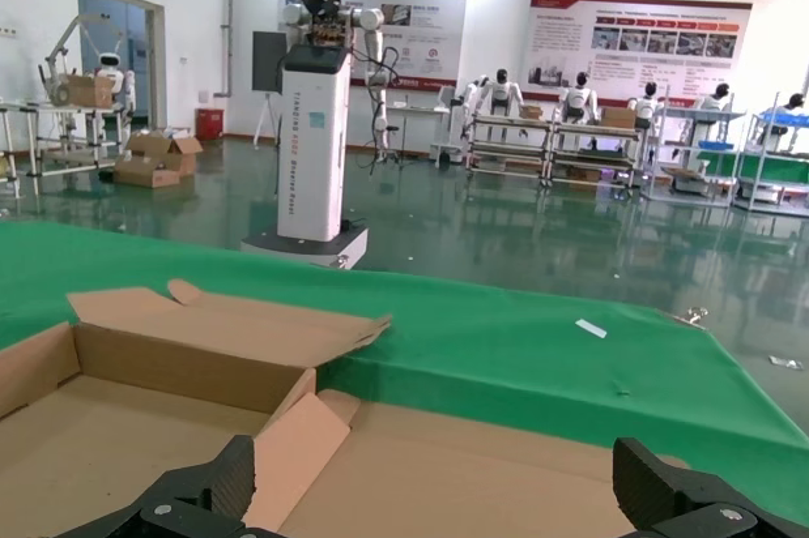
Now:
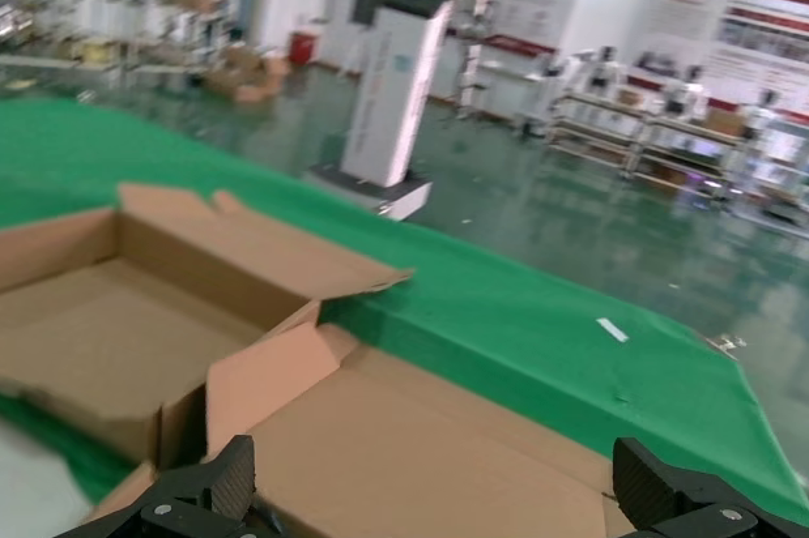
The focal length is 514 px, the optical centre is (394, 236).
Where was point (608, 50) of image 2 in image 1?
[502, 72]
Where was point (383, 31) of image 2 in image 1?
[292, 93]
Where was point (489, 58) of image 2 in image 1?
[396, 99]
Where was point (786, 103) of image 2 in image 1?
[664, 91]
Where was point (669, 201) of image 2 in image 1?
[590, 198]
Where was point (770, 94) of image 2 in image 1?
[649, 86]
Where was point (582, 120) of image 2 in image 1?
[494, 141]
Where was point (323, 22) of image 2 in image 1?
[226, 95]
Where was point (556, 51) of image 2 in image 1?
[455, 82]
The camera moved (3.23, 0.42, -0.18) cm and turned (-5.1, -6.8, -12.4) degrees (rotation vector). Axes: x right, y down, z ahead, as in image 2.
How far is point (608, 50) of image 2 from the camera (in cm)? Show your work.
In image 1: (502, 72)
Lens distortion: small
Without the rotation = (502, 72) rotated by (5.1, 6.8, 12.4) degrees = (613, 49)
Disparity in x = 613 - 608 = 5 px, too small to triangulate
Estimated depth ≈ 576.4 cm
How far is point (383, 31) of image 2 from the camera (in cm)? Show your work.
In image 1: (292, 93)
Lens distortion: small
Without the rotation = (292, 93) rotated by (5.1, 6.8, 12.4) degrees = (390, 32)
Disparity in x = 390 - 383 = 7 px, too small to triangulate
Estimated depth ≈ 241.0 cm
